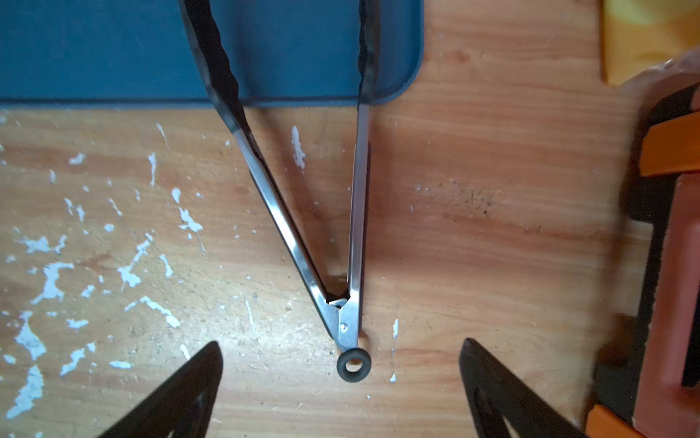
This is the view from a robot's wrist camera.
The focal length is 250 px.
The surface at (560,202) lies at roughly 7.1 inches from the camera.
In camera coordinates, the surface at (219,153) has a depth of 6.9 inches.
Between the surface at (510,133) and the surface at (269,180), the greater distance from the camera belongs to the surface at (510,133).
